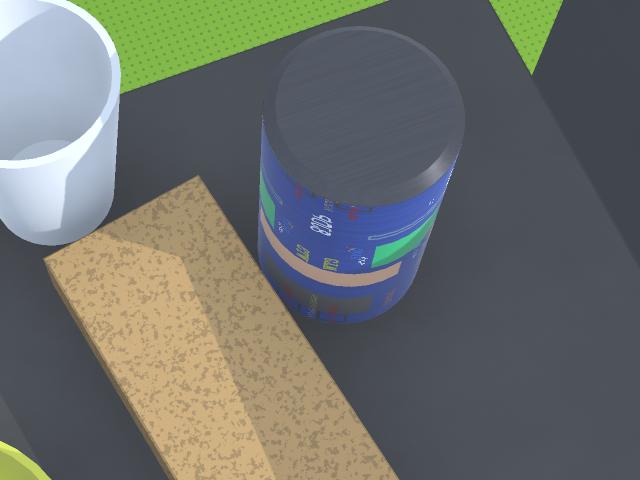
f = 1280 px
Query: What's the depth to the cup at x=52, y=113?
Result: 515mm.
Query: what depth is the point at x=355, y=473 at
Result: 459mm.
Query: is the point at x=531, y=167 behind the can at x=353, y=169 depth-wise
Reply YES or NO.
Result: YES.
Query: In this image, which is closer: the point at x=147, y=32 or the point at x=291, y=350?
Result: The point at x=291, y=350.
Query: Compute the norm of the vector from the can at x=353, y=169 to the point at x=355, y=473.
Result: 120mm.
